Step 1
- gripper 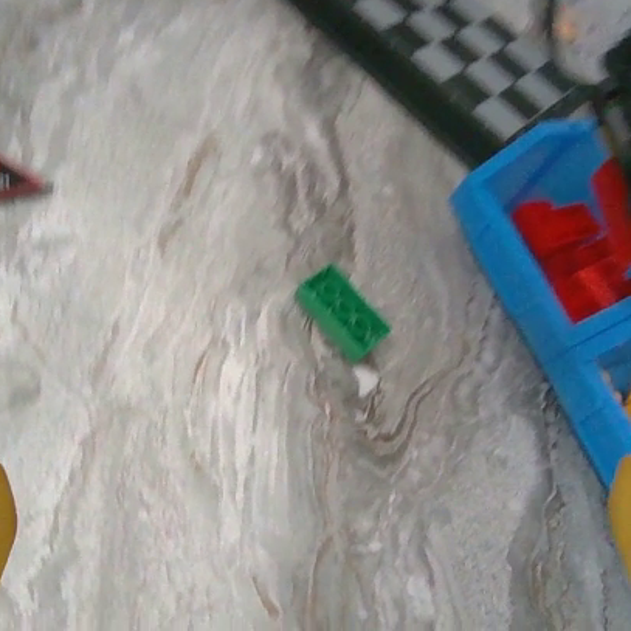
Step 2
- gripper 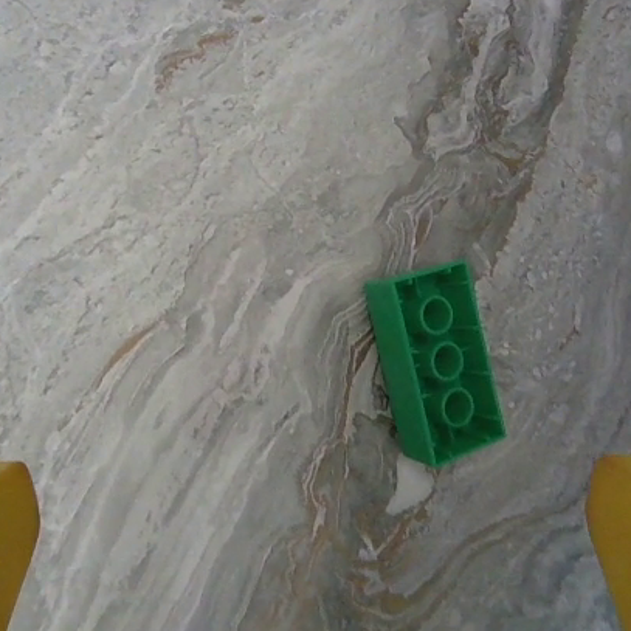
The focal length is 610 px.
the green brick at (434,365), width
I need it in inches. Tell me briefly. The green brick at (434,365) has a width of 1.4 in.
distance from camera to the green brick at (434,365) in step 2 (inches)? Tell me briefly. The green brick at (434,365) in step 2 has a depth from the camera of 8.3 in.
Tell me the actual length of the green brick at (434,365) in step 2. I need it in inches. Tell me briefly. Lengthwise, the green brick at (434,365) in step 2 comes in at around 2.5 in.
